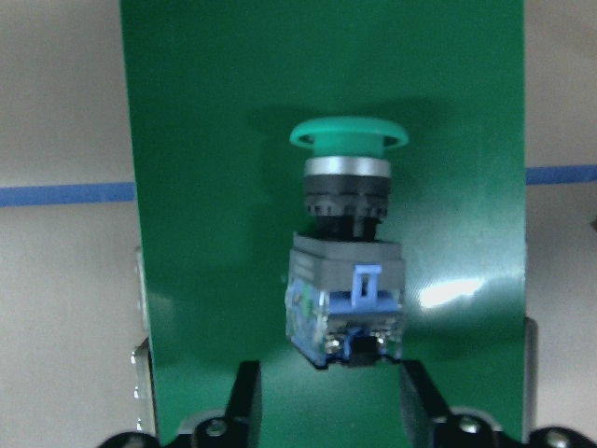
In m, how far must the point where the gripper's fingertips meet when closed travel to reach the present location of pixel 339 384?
0.014

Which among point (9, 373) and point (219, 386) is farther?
point (9, 373)

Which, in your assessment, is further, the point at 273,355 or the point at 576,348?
the point at 576,348

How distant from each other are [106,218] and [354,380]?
152 millimetres

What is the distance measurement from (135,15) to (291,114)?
0.064m

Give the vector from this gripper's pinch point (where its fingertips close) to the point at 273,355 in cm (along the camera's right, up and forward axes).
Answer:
(-2.3, 0.7, 0.9)

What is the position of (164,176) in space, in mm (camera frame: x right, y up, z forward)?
(-51, 17, 158)

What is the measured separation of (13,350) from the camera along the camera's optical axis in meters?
0.234

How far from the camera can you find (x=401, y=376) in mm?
153

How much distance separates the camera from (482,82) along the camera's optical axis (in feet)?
0.535

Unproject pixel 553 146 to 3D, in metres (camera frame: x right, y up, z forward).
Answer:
(0.141, 0.043, 0.241)

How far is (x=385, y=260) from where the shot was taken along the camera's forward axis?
135mm

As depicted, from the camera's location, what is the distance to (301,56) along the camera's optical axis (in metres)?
0.158

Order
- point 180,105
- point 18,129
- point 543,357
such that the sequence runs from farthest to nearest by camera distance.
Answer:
point 543,357 > point 18,129 > point 180,105

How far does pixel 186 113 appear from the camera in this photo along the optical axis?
157 mm

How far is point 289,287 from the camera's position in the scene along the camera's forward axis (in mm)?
155

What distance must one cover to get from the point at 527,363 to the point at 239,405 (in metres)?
0.124

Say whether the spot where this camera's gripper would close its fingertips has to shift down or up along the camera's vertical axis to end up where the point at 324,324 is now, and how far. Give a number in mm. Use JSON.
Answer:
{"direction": "up", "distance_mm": 28}

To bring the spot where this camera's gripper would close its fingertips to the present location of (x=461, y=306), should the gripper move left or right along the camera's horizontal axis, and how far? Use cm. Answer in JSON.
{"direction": "right", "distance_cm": 5.1}

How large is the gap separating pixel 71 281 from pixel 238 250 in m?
0.123

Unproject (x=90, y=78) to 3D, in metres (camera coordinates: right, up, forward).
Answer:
(-0.109, 0.074, 0.220)

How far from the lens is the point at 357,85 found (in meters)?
0.160

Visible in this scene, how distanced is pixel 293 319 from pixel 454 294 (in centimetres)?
6.7

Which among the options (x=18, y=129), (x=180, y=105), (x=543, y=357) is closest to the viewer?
(x=180, y=105)

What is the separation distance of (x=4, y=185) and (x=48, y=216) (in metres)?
0.027

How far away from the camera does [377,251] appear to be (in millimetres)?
134
